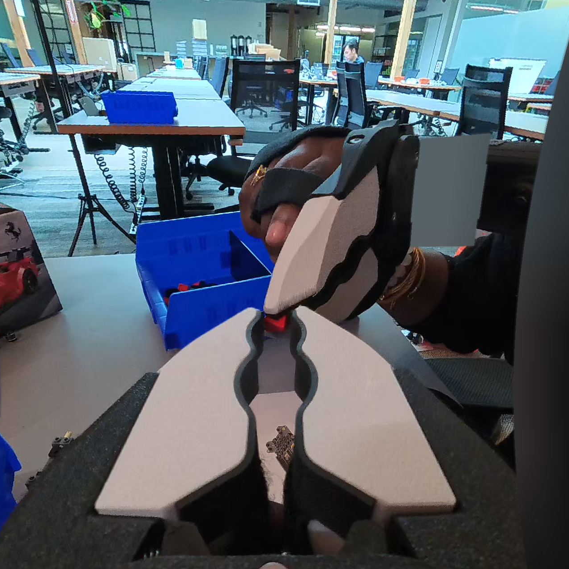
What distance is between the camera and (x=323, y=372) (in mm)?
92

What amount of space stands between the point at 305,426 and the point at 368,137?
142 millimetres

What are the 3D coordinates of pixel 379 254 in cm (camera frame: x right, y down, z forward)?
(5.4, -1.4, 21.1)

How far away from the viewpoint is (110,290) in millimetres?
568

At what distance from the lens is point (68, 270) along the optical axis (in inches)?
24.44

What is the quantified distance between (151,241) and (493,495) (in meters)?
0.54

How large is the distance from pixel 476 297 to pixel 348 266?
0.23 meters

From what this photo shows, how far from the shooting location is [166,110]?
1.64 metres

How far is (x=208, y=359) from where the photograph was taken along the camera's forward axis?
9.7cm

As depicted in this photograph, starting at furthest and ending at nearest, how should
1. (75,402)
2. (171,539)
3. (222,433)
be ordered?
(75,402) > (222,433) > (171,539)

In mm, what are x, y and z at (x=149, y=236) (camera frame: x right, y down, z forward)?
(-198, -64, 538)

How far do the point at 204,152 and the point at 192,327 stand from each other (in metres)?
2.19

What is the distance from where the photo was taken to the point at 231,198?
10.609 feet

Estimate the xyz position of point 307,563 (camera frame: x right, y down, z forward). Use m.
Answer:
(0.003, 0.040, 0.047)

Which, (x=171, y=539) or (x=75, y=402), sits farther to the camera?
(x=75, y=402)

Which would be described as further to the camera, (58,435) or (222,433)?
(58,435)

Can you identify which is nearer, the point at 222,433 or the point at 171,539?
the point at 171,539

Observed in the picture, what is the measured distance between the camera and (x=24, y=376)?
0.39 metres

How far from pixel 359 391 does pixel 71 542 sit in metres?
0.06

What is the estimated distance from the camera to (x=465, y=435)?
0.07 m

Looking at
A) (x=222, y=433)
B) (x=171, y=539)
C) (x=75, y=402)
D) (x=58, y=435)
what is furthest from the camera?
(x=75, y=402)

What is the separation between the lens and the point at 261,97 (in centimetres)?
254.8

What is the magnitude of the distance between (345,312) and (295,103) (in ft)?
8.57
